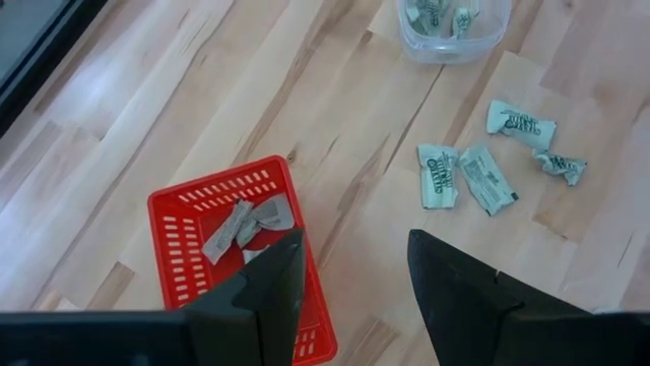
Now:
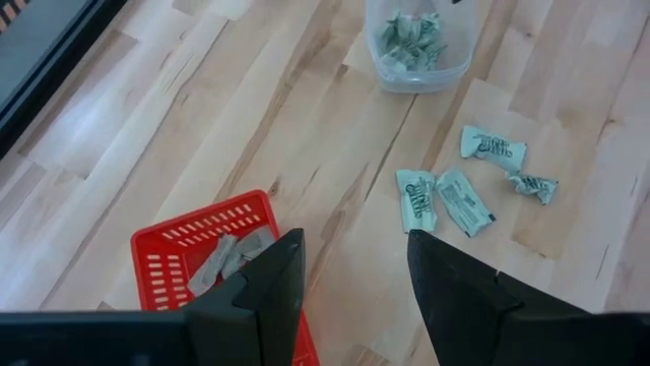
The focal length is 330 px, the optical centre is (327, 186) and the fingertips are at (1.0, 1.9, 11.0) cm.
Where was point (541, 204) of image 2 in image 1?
[568, 185]
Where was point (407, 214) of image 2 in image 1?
[427, 189]
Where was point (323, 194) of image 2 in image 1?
[342, 164]
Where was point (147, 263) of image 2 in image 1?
[163, 225]
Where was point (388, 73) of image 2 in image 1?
[415, 40]
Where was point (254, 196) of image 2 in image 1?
[272, 162]
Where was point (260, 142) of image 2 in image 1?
[279, 108]
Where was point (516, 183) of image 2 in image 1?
[543, 162]
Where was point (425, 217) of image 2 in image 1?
[445, 192]
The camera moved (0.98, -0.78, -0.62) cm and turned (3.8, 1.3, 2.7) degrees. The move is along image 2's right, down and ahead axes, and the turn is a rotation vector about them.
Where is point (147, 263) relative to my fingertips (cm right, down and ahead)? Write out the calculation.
In image 1: (163, 225)
Lens distortion: small
With the camera's turn undone = (163, 225) rotated by (-3.8, -1.3, -2.7) degrees = (154, 256)
Parallax in x = 154 - 147 = 7 px, too small to triangulate
Depth ≈ 25.9 cm
Right of the camera ≈ -14.3 cm
Down from the camera ≈ 6.2 cm
From the fingertips = (right, down, depth) - fingertips = (-14.3, 6.2, 25.9) - (1.0, 1.9, 11.0) = (-15.3, 4.3, 14.9) cm
Would closing now pinch that exact spot? no
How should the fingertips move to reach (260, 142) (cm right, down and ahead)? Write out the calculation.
In image 1: (279, 108)
Lens distortion: small
With the camera's turn undone = (279, 108) rotated by (-3.8, -1.3, -2.7) degrees = (269, 133)
Parallax in x = 269 - 260 = 9 px, too small to triangulate
Depth ≈ 33.3 cm
Right of the camera = (x - centre x) · depth / focal length = (260 - 327) · 33.3 / 330 = -6.8 cm
Down from the camera = (y - centre y) · depth / focal length = (142 - 186) · 33.3 / 330 = -4.4 cm
From the fingertips = (right, down, depth) - fingertips = (-6.8, -4.4, 33.3) - (1.0, 1.9, 11.0) = (-7.8, -6.3, 22.3) cm
Would closing now pinch that exact spot? no
